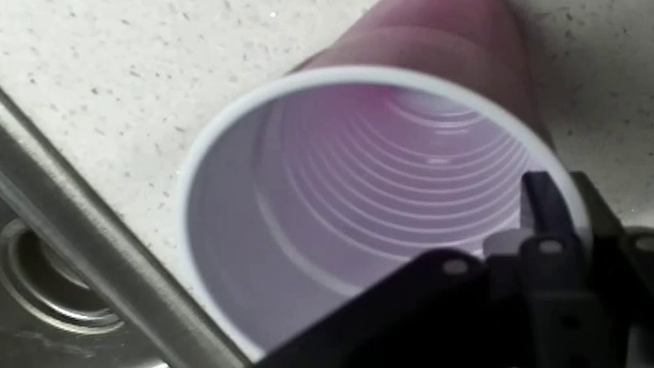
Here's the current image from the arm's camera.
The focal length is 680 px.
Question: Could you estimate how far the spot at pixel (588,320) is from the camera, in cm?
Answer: 9.3 centimeters

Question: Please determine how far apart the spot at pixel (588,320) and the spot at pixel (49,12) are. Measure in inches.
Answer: 10.0 inches

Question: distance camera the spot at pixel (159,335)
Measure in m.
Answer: 0.374 meters

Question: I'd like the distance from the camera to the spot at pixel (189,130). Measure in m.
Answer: 0.298 meters

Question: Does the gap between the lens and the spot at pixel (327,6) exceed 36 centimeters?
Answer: No

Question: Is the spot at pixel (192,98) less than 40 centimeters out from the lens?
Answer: Yes

